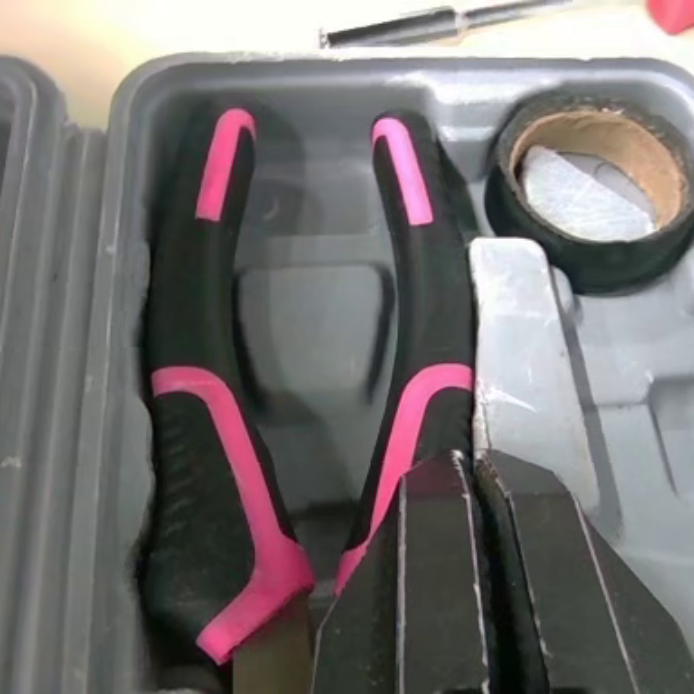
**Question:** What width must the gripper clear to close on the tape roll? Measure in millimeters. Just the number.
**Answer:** 39

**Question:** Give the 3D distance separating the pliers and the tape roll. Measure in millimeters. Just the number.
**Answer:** 71

